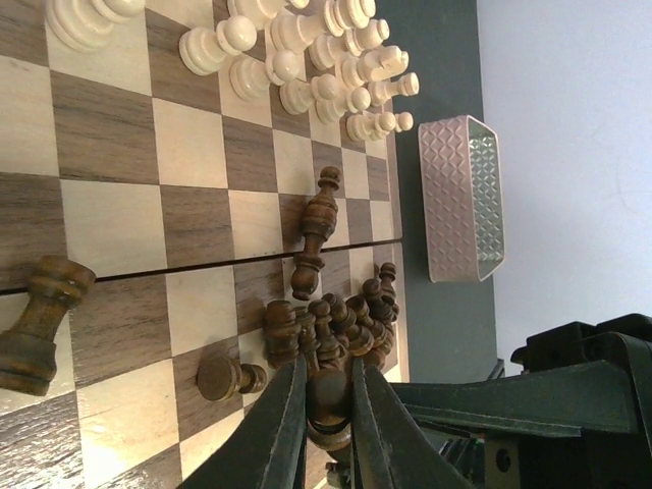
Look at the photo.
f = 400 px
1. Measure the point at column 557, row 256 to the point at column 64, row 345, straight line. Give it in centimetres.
76.2 cm
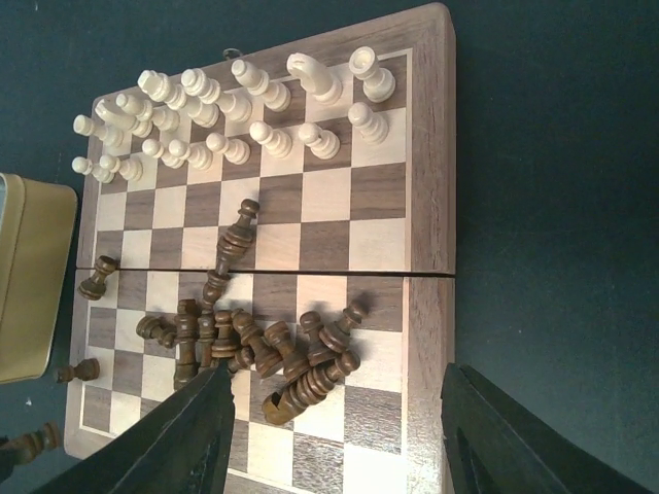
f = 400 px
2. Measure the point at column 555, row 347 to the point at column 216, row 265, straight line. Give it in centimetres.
19.6 cm
